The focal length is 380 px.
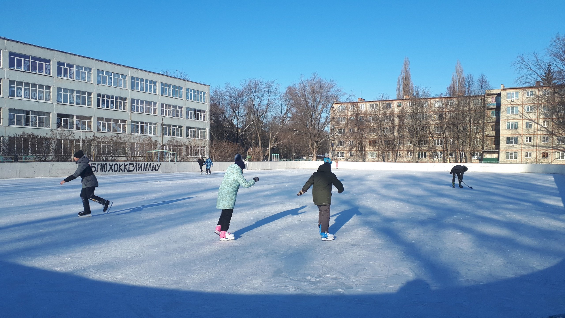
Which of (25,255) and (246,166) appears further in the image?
(246,166)

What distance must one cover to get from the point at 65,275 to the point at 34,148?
26.0 metres

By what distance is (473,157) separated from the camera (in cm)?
6762

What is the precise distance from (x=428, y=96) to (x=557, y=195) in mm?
51915

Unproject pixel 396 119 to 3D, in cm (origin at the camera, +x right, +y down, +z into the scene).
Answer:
(2082, -722, 6862)

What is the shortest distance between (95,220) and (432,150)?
64959 millimetres

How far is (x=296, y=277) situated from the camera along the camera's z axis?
509 centimetres

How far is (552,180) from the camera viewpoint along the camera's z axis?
86.3 feet

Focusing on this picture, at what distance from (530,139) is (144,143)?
6069cm

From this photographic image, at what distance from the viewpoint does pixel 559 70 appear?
120ft

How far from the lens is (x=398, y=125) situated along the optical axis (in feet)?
218

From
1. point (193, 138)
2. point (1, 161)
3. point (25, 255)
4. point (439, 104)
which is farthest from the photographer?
point (439, 104)

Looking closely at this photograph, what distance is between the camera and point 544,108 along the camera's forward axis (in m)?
48.8

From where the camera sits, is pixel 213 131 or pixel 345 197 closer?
pixel 345 197

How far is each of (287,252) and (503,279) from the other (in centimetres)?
319

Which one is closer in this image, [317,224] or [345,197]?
[317,224]

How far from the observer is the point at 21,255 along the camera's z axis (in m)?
6.00

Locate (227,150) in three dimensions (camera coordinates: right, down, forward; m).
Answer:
(-6.80, -1.08, 46.47)

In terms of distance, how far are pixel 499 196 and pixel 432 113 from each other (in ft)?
173

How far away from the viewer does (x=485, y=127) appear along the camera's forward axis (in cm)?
6228

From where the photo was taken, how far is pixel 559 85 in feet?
122

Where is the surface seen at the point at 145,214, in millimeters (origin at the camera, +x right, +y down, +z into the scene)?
(-3702, 1495, 10180)

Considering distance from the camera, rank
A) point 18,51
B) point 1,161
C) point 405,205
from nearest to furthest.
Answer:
1. point 405,205
2. point 1,161
3. point 18,51
